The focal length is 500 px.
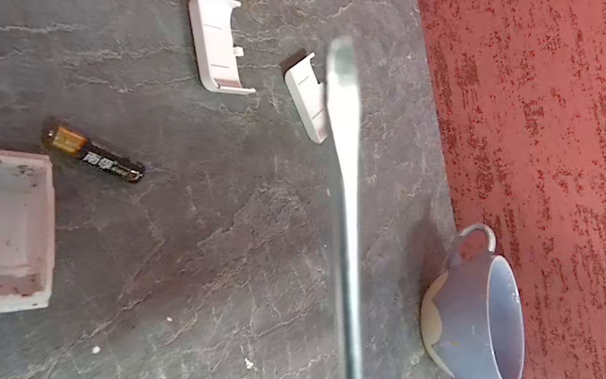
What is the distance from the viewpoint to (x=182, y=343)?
0.268m

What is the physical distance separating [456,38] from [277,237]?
0.448 metres

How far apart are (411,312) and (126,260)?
0.307 m

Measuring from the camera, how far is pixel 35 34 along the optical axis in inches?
9.06

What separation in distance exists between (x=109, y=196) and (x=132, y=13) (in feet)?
0.300

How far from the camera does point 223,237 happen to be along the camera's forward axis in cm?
30.0

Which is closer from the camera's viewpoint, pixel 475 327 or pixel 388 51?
pixel 475 327

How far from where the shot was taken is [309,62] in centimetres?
39.8

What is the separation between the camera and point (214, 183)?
0.300 metres

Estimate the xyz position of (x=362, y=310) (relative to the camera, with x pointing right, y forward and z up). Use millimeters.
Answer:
(51, 409, -92)

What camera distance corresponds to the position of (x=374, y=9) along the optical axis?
507 mm

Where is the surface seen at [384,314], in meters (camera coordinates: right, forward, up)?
(0.074, 0.437, -0.102)

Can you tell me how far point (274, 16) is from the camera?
369 mm

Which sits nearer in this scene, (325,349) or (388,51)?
(325,349)

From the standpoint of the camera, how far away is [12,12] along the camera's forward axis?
224 millimetres

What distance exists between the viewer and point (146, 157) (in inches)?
10.49

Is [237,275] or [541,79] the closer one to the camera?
[237,275]

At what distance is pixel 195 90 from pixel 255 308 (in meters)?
0.126

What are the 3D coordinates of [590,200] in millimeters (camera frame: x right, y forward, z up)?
(354, 571, -13)

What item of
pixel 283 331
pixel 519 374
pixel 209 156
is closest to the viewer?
pixel 209 156

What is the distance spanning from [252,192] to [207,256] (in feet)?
0.175

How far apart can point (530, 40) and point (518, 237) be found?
0.786ft

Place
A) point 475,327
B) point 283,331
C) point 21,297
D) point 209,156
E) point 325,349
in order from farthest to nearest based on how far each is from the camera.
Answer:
point 475,327 → point 325,349 → point 283,331 → point 209,156 → point 21,297
